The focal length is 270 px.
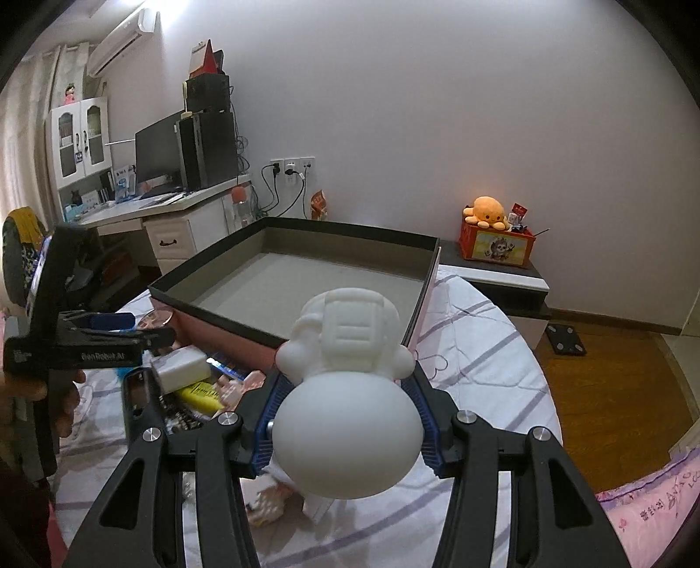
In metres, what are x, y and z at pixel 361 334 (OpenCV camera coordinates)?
(0.006, 0.011, 0.090)

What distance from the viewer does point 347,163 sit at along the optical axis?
1176mm

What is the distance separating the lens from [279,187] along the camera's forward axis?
4.249 feet

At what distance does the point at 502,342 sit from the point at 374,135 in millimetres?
1148

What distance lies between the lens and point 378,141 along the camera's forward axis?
1083 millimetres

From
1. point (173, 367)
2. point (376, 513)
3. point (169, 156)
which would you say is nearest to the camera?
point (376, 513)

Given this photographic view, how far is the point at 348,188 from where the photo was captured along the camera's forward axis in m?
1.242

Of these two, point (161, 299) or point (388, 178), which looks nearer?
point (161, 299)

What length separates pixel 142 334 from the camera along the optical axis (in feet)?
0.523

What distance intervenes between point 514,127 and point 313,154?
984mm

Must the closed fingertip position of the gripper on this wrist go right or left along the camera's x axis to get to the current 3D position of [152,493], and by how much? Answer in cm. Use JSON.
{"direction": "left", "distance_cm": 4.8}

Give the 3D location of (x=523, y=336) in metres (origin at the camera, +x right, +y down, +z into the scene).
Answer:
(0.804, 0.166, 1.013)

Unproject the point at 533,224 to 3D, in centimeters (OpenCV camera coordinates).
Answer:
(96.2, -38.4, 109.2)

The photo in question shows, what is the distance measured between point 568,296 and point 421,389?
1750 mm

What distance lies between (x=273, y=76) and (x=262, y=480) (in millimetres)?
1501

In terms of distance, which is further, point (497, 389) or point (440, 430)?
point (497, 389)

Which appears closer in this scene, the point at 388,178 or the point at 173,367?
the point at 173,367

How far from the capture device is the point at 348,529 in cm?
11.6

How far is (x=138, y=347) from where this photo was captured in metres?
0.143

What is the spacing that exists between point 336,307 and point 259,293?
0.257 m

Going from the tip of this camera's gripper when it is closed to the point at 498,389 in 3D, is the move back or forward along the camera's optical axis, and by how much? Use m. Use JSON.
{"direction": "forward", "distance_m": 0.065}

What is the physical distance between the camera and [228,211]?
114.4 centimetres

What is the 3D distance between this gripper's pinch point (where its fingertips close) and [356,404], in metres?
0.059

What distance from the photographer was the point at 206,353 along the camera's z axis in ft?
0.727

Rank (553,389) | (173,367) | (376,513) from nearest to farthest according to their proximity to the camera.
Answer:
(376,513) < (173,367) < (553,389)

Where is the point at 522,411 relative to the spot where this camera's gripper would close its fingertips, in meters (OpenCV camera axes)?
(0.145, 0.056, 0.043)

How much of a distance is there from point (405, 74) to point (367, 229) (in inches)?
41.73
